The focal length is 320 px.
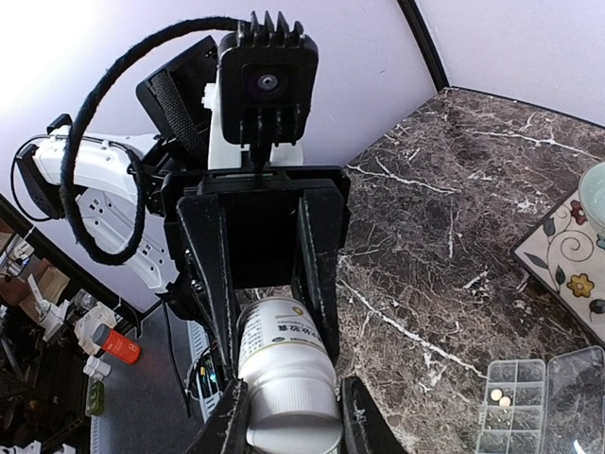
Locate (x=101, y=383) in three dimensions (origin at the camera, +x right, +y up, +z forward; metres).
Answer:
(-0.477, -0.386, 0.643)

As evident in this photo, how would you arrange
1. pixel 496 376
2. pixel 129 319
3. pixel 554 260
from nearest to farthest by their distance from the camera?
pixel 496 376 → pixel 554 260 → pixel 129 319

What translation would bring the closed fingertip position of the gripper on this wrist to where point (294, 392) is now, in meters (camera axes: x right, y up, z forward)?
(0.000, 0.007, -0.012)

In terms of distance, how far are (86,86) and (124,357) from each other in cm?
58.1

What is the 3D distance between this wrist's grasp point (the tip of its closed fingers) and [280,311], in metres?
0.03

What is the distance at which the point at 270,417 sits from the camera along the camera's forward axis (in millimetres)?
76

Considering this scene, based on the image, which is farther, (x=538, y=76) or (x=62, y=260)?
(x=62, y=260)

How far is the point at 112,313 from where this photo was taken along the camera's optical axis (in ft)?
2.58

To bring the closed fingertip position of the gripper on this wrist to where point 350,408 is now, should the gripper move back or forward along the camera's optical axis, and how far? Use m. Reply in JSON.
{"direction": "back", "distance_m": 0.018}

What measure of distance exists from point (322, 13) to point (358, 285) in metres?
0.57

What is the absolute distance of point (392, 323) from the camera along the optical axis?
403 millimetres

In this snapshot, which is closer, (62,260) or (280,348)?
(280,348)

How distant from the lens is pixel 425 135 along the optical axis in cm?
63.0

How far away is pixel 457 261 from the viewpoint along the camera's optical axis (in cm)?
40.9

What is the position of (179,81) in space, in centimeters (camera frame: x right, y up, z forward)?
(-7.3, 9.3, 18.4)

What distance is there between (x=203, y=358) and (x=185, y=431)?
14.0 centimetres

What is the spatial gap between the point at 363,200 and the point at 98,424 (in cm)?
77.7

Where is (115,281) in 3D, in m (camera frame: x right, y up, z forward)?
(-0.434, -0.131, 0.702)

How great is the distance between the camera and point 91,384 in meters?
0.68

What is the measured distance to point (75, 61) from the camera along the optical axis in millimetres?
470

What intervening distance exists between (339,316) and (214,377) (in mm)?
242

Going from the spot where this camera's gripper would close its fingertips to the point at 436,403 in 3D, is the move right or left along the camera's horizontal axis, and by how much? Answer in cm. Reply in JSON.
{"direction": "right", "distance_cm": 15.8}

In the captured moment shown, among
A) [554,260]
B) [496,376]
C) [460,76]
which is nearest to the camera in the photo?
[496,376]

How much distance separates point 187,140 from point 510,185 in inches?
18.40

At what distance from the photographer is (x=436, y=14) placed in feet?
1.95

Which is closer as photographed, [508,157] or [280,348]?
[280,348]

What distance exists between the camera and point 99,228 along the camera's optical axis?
1.328 ft
